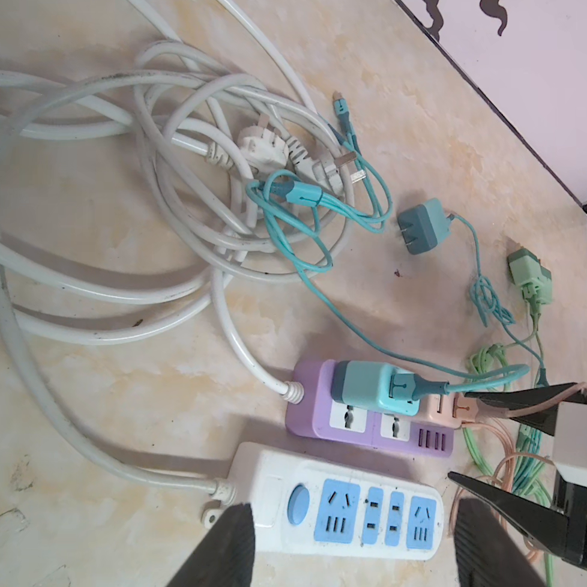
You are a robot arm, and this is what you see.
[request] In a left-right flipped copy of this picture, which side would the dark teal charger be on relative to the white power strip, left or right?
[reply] Left.
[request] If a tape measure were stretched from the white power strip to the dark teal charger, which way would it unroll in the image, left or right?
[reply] Right.
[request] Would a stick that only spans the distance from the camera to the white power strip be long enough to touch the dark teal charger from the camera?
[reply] No.
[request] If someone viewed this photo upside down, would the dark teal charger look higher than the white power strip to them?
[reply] No.
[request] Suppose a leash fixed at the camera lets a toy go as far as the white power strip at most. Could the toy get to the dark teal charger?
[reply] No.
